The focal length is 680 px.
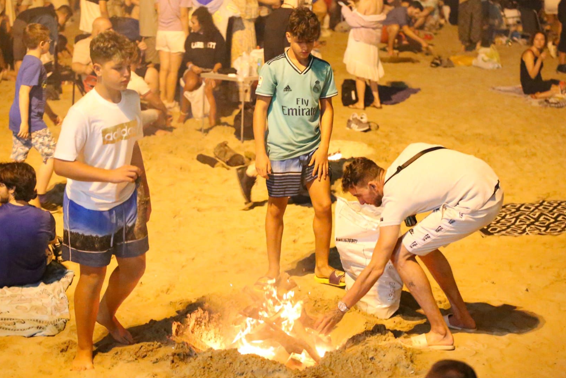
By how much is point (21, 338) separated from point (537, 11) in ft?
47.6

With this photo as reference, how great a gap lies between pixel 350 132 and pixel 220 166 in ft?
6.95

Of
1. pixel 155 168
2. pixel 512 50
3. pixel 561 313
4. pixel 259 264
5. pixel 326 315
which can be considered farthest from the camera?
pixel 512 50

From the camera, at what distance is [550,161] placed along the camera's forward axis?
864 centimetres

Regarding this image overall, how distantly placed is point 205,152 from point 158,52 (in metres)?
2.75

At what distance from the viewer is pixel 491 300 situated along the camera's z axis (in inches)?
204

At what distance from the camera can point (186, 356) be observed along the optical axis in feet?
14.3

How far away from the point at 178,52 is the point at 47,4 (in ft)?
14.2

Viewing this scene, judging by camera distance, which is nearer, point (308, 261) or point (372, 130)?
point (308, 261)

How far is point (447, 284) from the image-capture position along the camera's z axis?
181 inches

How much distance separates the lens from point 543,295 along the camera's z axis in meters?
5.22

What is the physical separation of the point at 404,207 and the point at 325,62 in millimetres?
1549

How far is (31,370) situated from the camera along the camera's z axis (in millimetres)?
4115

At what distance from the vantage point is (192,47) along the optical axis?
31.8 ft

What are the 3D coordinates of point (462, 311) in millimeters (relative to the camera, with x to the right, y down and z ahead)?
(1238, 844, 4674)

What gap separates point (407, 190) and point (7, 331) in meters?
2.87

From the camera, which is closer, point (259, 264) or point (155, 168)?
point (259, 264)

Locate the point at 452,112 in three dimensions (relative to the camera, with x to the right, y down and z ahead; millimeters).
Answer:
(2653, -1203, 10600)

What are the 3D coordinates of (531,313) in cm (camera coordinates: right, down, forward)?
(180, 90, 492)

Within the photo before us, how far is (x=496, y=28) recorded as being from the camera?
15911 mm

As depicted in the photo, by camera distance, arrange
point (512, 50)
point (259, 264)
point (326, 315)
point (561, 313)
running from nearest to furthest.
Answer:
point (326, 315) < point (561, 313) < point (259, 264) < point (512, 50)

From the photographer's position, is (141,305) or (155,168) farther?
(155,168)

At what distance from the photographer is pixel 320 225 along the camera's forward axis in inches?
209
